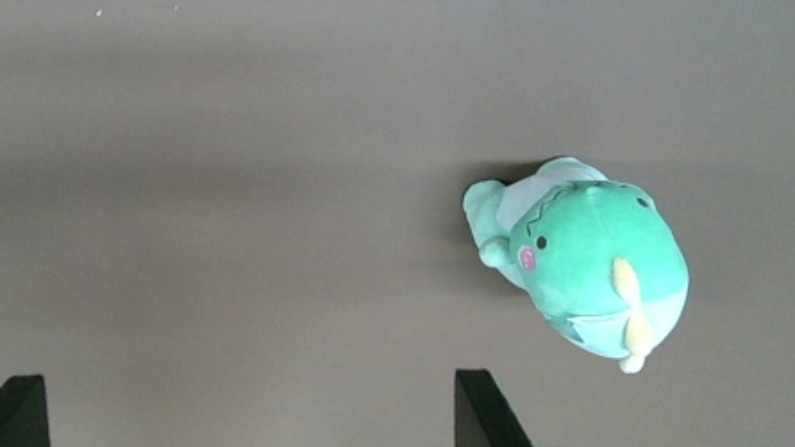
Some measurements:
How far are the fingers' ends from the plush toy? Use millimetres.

approx 317 millimetres

